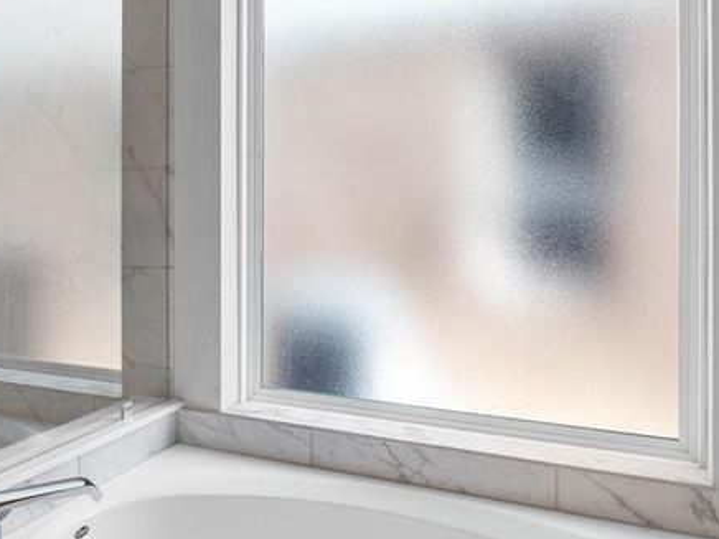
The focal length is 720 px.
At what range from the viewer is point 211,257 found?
2019mm

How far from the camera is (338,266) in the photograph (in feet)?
6.67

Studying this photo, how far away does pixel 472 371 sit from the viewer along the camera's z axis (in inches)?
76.0

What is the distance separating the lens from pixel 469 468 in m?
1.80

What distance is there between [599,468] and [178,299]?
1.15 metres

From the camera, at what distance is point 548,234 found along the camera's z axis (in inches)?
72.3

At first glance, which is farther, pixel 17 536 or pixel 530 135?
pixel 530 135

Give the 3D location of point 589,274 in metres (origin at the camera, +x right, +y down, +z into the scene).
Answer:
(0.53, 0.01, 1.83)

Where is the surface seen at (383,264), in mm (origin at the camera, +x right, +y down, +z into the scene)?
(55, -16, 1987)

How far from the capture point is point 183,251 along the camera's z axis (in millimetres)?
2043

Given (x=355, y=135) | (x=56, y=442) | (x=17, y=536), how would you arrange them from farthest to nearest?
1. (x=355, y=135)
2. (x=56, y=442)
3. (x=17, y=536)

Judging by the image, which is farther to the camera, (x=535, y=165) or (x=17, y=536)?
(x=535, y=165)

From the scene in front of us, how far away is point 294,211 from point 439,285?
1.51 feet

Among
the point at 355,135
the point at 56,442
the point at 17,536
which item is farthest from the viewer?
the point at 355,135

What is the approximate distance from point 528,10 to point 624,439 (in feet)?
3.44

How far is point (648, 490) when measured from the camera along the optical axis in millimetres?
1683

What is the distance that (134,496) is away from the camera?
5.52 feet

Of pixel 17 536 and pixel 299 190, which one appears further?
pixel 299 190

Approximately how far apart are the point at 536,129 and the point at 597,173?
17cm

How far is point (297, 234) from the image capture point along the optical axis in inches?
81.4

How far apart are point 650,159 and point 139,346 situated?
4.65 feet

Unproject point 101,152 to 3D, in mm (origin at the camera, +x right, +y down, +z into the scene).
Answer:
(-724, -328, 1913)

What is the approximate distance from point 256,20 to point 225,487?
1301 millimetres
